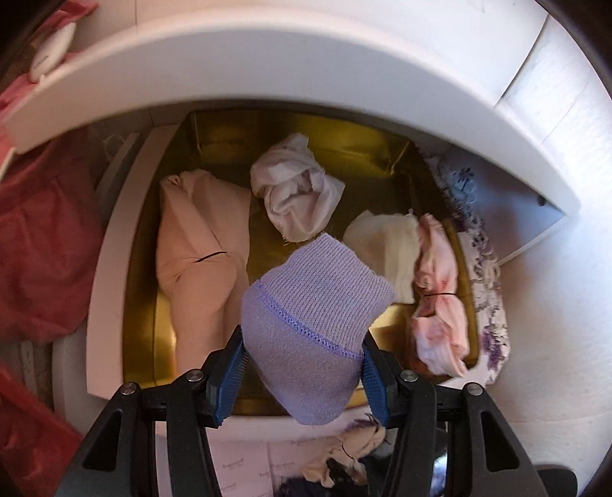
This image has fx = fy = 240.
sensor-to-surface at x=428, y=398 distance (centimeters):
5.9
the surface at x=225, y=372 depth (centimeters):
7.8
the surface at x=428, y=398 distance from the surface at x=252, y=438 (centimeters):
17.7
